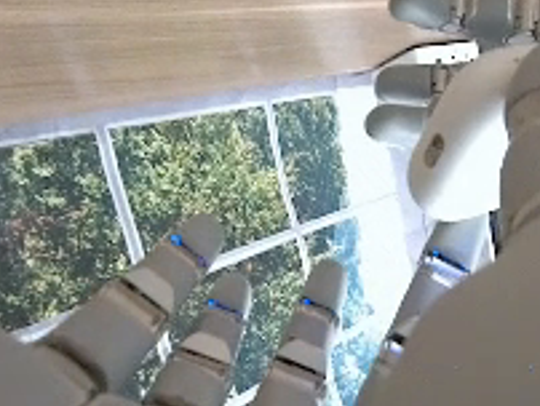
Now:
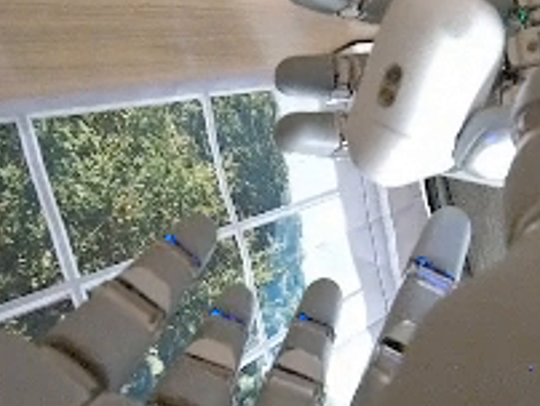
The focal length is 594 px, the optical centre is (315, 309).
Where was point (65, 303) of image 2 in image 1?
hidden
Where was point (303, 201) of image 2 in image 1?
[362, 204]
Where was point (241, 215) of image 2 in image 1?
[302, 218]
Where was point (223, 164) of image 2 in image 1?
[284, 169]
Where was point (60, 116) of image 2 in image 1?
[134, 125]
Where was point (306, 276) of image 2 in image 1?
[362, 279]
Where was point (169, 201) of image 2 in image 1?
[234, 206]
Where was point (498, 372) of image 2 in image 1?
on the gripper
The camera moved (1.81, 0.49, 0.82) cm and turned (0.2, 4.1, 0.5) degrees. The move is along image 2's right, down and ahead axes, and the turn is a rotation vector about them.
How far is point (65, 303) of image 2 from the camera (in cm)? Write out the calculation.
In image 1: hidden, so can't triangulate
Estimated depth: about 49.7 cm
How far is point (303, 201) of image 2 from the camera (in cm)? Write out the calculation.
In image 1: (362, 204)
Lens distortion: small, but non-square pixels can throw off triangulation
Estimated depth: about 73.5 cm
